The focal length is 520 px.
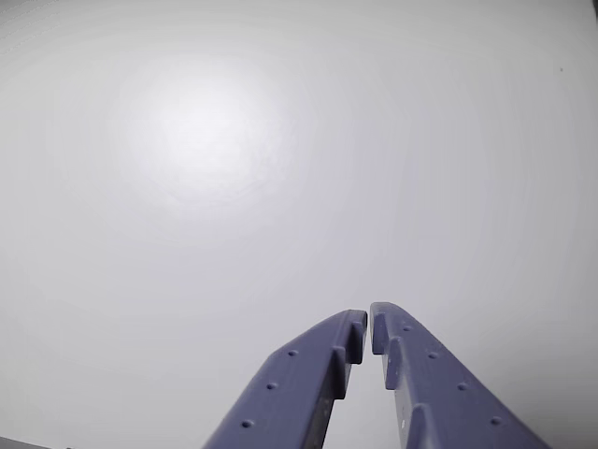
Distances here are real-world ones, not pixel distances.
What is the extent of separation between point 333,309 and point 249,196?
82mm

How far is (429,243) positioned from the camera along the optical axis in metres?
0.30

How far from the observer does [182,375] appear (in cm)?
29.3

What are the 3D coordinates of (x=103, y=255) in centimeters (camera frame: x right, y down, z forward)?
(-14.9, 2.2, 29.7)

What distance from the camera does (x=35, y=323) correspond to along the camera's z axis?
0.29 meters

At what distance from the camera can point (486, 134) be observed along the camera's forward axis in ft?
0.99

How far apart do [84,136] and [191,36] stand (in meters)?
0.10

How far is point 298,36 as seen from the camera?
0.31 m

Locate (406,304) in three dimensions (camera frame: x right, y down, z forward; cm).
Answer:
(4.1, 4.9, 29.6)

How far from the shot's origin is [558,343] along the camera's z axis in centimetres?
29.4

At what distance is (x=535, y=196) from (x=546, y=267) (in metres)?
0.04

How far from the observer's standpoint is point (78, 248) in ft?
0.97

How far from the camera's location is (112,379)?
0.29 m

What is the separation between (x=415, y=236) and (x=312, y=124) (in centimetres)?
8.9

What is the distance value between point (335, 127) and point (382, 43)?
64 mm

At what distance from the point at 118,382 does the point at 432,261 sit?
214 millimetres

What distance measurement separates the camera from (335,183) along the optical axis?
0.987 feet

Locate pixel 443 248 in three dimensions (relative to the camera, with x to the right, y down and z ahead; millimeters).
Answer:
(63, 16, 297)
